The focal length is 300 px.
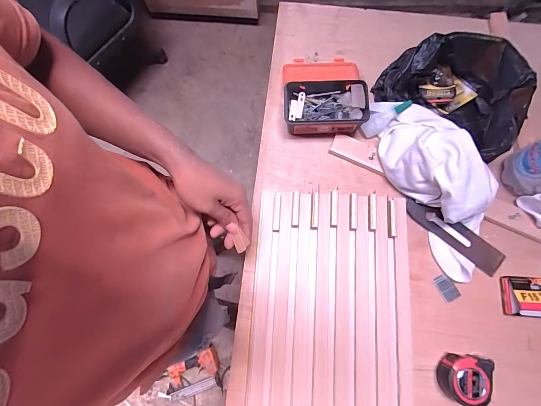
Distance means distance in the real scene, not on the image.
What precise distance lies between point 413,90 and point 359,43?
14.5cm

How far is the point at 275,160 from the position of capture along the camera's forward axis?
56.3 cm

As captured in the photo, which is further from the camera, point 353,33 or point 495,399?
point 353,33

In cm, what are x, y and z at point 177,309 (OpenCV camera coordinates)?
(-10.4, 11.9, 33.9)

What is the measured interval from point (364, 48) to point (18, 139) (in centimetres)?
60.5

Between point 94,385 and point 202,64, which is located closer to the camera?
point 94,385

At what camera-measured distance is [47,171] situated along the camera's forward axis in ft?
0.63

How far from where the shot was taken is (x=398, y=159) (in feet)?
1.66

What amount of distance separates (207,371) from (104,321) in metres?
1.15

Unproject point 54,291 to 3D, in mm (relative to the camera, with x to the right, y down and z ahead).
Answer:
(-139, 57, 194)

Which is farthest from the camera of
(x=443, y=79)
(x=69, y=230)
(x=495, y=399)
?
(x=443, y=79)

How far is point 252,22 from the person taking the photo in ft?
5.33

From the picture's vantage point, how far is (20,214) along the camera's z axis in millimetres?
175

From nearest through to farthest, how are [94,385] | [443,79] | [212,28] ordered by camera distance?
[94,385]
[443,79]
[212,28]

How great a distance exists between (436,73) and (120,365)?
650mm

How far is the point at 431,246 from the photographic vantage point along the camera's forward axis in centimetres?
51.7

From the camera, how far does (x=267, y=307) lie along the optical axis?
506mm

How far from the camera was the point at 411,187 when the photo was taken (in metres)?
0.51

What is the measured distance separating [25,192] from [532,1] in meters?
2.39

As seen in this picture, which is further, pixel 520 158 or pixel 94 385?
pixel 520 158

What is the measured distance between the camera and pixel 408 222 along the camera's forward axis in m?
0.53

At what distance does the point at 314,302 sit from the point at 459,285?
24.4 cm

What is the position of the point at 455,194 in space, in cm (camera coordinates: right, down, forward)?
(27.6, -1.3, 45.2)
